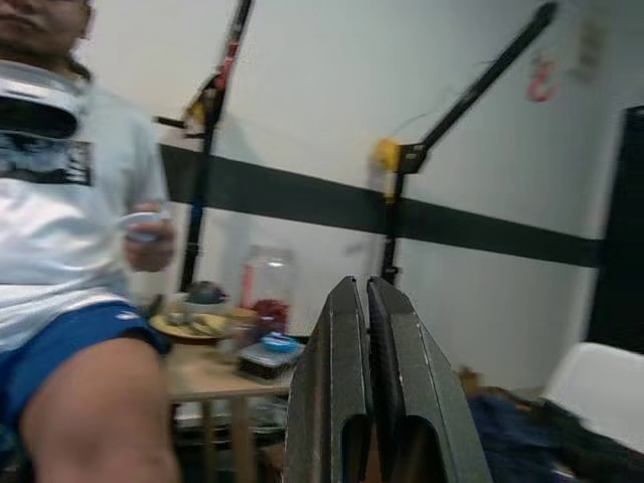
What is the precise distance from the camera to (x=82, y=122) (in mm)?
715

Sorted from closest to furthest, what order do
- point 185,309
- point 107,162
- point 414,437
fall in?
point 414,437
point 107,162
point 185,309

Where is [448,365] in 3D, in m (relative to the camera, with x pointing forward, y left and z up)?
(0.077, -0.024, -0.024)

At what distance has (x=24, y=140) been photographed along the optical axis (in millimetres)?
651

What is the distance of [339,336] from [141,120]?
897mm

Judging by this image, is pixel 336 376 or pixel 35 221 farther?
pixel 35 221

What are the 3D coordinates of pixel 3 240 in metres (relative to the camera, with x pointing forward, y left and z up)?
(0.615, 0.483, -0.007)

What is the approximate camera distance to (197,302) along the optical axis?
3.185 feet

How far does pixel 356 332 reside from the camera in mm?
80

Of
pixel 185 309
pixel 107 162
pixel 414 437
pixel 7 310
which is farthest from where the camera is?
pixel 185 309

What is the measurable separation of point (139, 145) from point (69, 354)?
445mm

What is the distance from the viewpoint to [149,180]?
89.5 centimetres

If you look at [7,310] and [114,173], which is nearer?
[7,310]

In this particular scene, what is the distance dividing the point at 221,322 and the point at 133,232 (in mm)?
344

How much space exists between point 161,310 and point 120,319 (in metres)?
0.417

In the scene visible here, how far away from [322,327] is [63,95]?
77.8cm

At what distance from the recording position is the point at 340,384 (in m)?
0.069

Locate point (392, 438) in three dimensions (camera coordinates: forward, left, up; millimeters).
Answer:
(69, -12, -34)

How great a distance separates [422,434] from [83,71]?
0.944m

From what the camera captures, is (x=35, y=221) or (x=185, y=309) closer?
(x=35, y=221)

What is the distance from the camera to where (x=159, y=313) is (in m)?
1.000

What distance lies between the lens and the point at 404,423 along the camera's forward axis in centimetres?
6.8

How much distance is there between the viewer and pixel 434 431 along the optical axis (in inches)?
2.56
